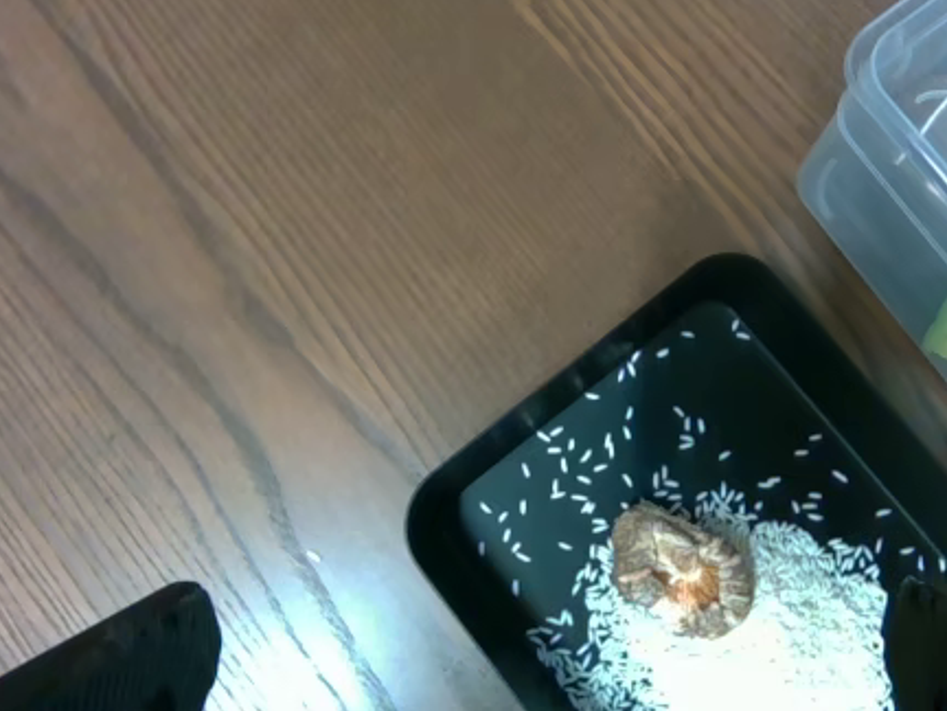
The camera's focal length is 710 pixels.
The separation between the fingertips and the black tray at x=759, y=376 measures 0.255 metres.
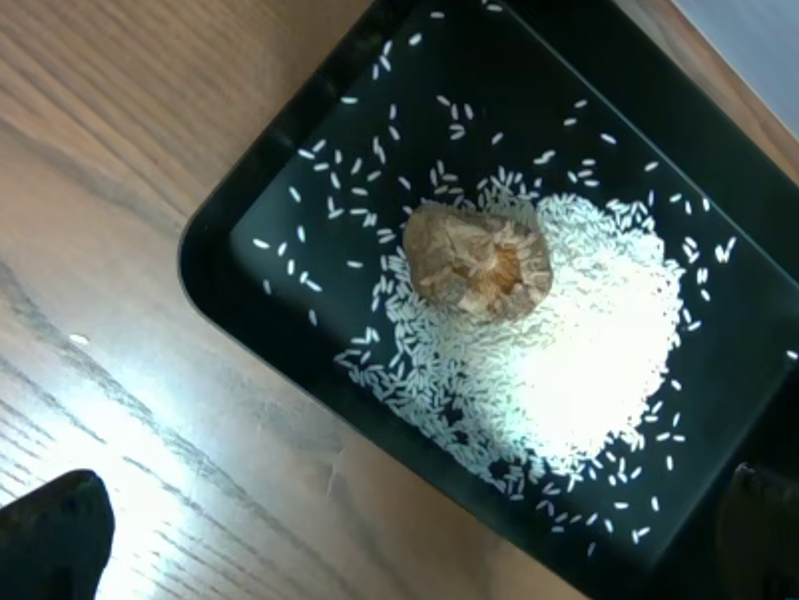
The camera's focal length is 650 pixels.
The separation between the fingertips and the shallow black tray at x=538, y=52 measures 0.232 metres.
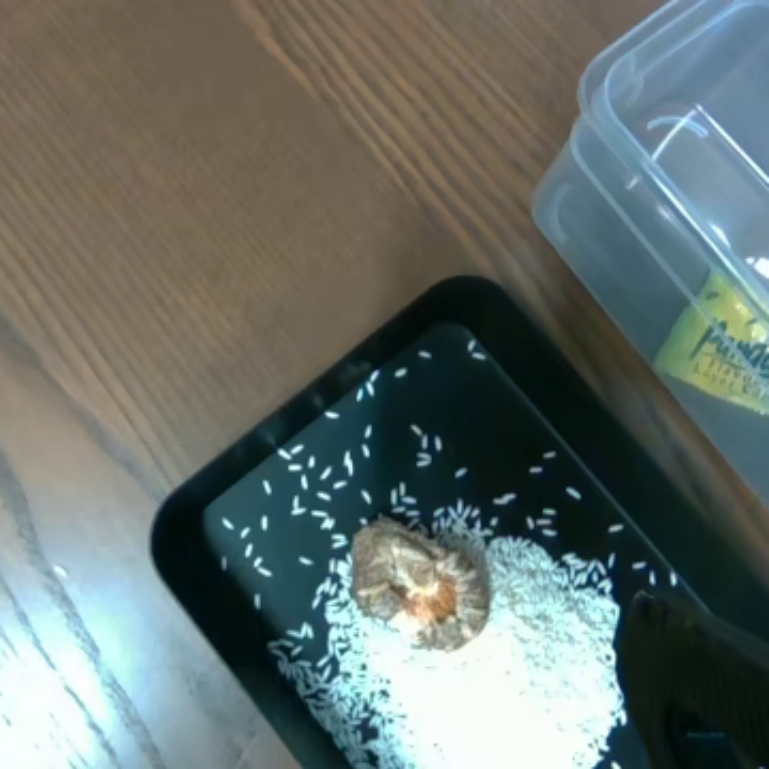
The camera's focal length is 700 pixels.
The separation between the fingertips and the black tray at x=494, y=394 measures 0.255 metres.
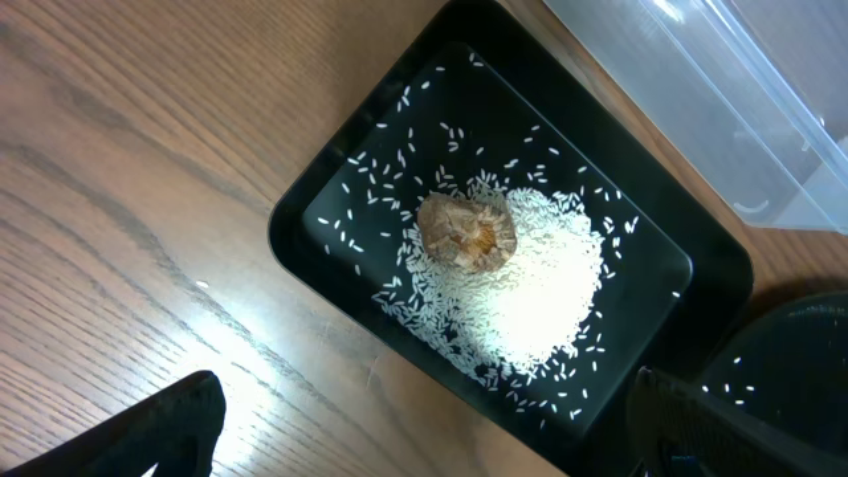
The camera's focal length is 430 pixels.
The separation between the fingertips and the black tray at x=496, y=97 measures 0.231 metres.
